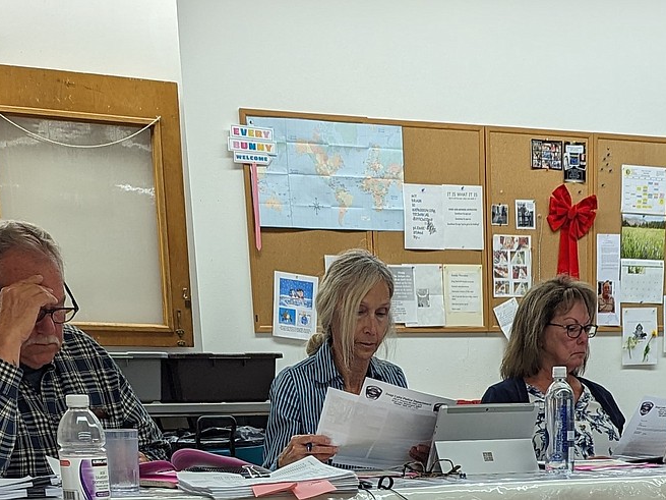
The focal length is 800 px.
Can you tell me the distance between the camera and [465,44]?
351 centimetres

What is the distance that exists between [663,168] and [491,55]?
1010mm

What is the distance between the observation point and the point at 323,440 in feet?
5.32

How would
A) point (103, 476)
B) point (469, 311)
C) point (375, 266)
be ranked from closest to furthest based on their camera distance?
point (103, 476) → point (375, 266) → point (469, 311)

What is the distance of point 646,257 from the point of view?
12.2ft

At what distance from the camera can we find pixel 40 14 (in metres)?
3.03

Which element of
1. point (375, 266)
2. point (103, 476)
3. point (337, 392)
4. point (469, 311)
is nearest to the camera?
point (103, 476)

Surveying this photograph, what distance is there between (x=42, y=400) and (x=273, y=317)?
57.6 inches

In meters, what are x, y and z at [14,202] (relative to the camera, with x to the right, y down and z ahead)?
(-1.15, -0.17, 3.01)

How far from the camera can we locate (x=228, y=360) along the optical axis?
9.77 feet

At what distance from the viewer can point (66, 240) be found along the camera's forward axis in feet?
10.1

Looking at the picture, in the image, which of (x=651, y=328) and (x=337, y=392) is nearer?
(x=337, y=392)

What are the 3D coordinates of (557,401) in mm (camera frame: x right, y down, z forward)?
(510, 344, 1791)

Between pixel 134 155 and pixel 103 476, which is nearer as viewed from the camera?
pixel 103 476

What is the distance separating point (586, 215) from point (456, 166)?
2.21 ft

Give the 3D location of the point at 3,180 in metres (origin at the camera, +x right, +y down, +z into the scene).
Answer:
(-1.18, -0.25, 3.00)

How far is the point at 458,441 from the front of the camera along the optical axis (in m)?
1.63

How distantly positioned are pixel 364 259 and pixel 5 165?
5.12 feet

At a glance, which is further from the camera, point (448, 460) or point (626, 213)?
point (626, 213)

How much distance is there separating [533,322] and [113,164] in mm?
1738

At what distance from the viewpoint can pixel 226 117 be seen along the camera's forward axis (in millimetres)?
3217

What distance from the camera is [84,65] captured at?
10.1 ft

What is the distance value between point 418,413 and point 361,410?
126 mm
